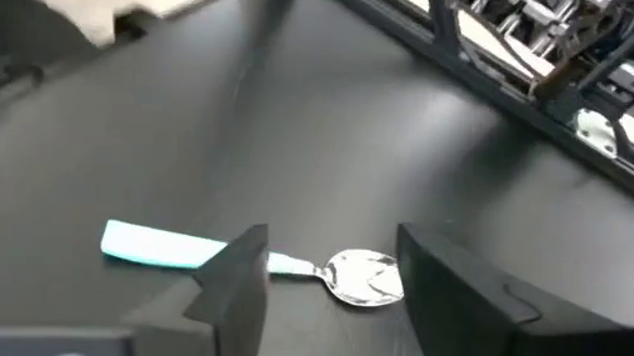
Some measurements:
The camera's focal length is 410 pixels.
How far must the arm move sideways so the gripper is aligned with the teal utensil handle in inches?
left: 3.9 inches
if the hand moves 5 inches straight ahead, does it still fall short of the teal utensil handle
no
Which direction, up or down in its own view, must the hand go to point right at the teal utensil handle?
down
